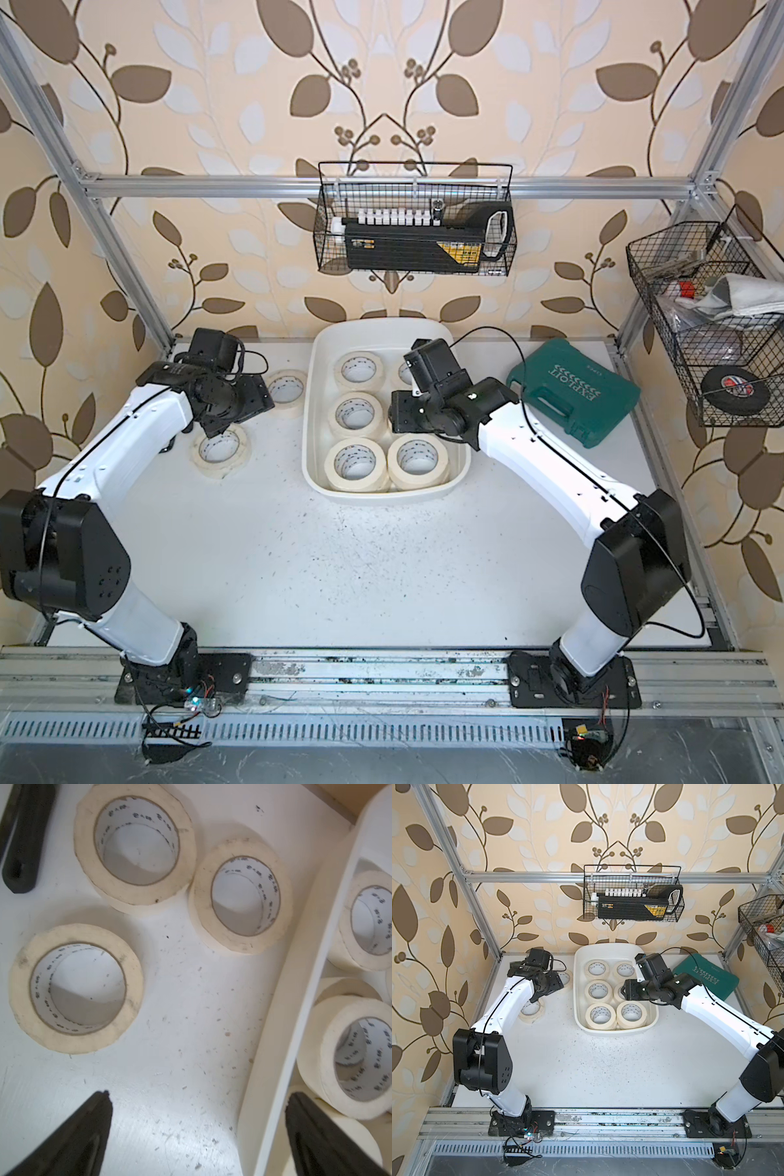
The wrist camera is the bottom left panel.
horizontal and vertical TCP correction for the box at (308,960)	10 cm to the right / 1 cm up
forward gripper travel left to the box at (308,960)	12 cm
